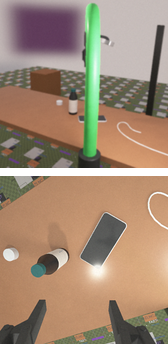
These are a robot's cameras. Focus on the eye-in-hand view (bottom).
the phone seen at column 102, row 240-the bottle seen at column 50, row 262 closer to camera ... the bottle
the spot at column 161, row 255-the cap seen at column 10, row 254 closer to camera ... the spot at column 161, row 255
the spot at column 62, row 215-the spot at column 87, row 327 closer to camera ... the spot at column 62, row 215
